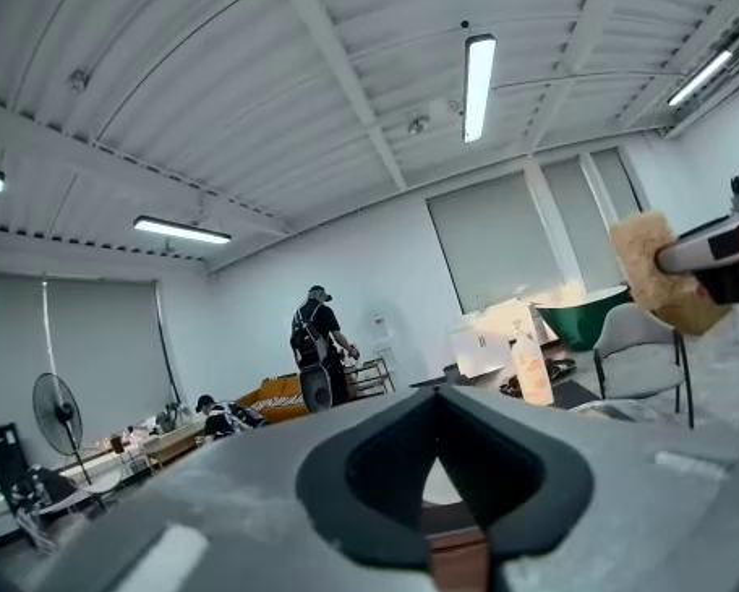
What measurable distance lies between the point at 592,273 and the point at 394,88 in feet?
10.998

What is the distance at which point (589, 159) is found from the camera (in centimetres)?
222.7

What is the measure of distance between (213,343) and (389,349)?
2949 mm

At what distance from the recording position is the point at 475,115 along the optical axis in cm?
149.9

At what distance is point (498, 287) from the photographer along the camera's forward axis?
9.534 feet

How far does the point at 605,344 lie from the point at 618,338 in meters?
0.102

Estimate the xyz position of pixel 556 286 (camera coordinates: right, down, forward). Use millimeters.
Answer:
(2498, -71, 2670)

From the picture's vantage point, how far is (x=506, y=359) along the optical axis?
7.975 ft

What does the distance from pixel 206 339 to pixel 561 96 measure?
569.6cm

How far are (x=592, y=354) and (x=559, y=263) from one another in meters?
1.375

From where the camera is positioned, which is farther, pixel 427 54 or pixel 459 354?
pixel 459 354

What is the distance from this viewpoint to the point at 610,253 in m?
2.341

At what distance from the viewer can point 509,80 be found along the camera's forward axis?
1397mm

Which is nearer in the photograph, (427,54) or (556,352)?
(427,54)

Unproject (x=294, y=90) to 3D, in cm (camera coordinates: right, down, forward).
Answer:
(-60.6, -139.8, 137.5)

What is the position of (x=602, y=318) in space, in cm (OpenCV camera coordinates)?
(238.9, 32.6, 184.1)

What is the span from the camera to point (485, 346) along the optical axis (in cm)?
248.4

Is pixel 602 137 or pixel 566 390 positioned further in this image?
pixel 602 137

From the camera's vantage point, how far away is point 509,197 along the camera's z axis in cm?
279.9

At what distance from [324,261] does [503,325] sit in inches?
99.28

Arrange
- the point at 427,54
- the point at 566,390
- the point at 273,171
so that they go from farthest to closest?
the point at 273,171 → the point at 427,54 → the point at 566,390

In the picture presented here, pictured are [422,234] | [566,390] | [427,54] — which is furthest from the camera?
[422,234]

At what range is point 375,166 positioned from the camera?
2.625 meters
